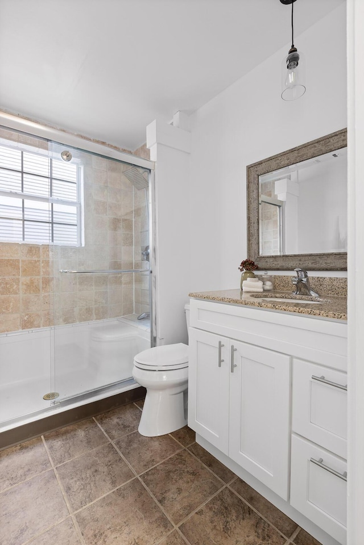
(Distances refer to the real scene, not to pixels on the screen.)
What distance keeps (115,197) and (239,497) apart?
203 cm

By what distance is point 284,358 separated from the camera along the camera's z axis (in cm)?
113

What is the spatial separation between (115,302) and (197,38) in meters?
1.92

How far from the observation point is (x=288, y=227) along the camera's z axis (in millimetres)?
1772

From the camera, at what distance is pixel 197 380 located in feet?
5.21

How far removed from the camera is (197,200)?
2484 millimetres

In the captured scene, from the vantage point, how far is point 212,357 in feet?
4.87

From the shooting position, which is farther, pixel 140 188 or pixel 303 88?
pixel 140 188

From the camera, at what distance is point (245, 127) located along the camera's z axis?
6.68 ft

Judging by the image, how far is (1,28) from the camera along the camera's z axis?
1627 millimetres

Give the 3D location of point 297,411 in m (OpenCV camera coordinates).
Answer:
(0.46, 0.56, 1.08)

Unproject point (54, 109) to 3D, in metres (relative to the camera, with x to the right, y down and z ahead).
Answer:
(-1.16, -1.47, 2.46)

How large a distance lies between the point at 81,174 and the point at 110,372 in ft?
5.04

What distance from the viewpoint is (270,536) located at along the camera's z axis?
1.09 m

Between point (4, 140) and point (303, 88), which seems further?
point (4, 140)

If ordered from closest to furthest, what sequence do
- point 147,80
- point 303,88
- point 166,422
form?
1. point 303,88
2. point 166,422
3. point 147,80

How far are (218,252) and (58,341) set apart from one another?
1.39 metres

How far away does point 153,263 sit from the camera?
2.37 metres

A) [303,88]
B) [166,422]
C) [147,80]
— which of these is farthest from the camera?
[147,80]

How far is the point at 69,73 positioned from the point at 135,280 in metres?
1.62

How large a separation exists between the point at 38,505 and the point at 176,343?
1.43 m

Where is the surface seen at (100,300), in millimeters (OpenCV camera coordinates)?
(-632, 215, 2115)
